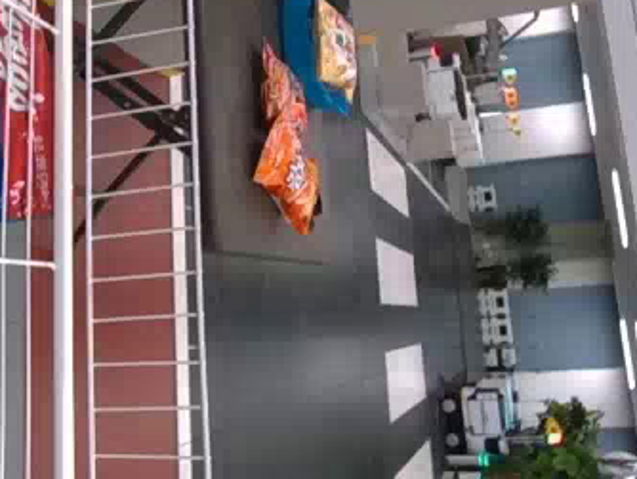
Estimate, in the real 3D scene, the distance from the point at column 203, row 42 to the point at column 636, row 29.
Measured point to point, the point at column 203, row 42 and the point at column 636, row 29 are 0.91 m apart.
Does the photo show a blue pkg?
yes
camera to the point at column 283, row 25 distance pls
The photo places the point at column 283, row 25 at a depth of 1.57 m.
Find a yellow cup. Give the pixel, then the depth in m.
The camera can't see the yellow cup from here.
